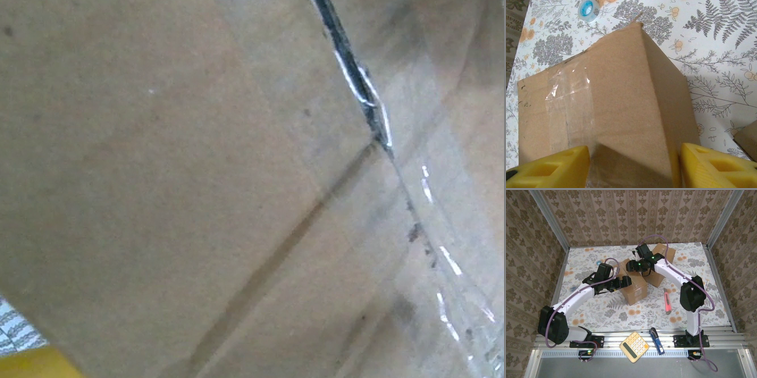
Q1. the tape at (446, 302) relative to the jaws, all three axes please
Use a full sentence.
A1. For the tool tip to get to the tape at (446, 302), move it 37 mm to the right, 2 mm up and 15 mm forward.

